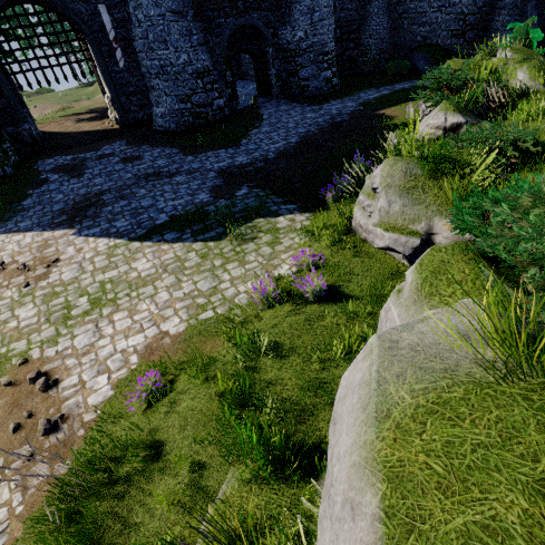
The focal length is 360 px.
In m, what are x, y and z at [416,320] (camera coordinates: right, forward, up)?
(1.27, 3.08, -0.43)

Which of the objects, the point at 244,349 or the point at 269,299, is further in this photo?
the point at 269,299

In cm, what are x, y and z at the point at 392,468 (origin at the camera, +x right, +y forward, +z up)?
(69, 197, -111)

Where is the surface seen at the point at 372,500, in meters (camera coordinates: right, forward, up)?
(0.56, 1.94, -1.27)

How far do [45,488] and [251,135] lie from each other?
16.2m

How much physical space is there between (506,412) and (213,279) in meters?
7.26

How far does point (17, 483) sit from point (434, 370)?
6.29 metres

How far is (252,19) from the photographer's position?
20.2 meters

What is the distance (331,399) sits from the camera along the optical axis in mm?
5238

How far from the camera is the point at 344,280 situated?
721cm

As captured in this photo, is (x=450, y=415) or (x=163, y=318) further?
(x=163, y=318)

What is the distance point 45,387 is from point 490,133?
9855mm

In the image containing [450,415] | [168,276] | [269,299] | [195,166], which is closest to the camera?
[450,415]

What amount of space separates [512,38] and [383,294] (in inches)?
592

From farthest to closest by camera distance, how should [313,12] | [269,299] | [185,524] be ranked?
1. [313,12]
2. [269,299]
3. [185,524]

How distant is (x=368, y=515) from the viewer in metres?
1.91

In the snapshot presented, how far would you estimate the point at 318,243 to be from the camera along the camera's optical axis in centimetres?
880

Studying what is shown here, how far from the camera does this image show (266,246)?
371 inches

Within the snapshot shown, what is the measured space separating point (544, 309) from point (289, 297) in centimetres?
484

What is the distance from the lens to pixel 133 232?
36.2 ft

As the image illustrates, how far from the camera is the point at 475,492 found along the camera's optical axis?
1.69 m

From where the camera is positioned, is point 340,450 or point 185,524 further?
point 185,524

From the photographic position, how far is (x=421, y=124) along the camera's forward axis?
10379mm
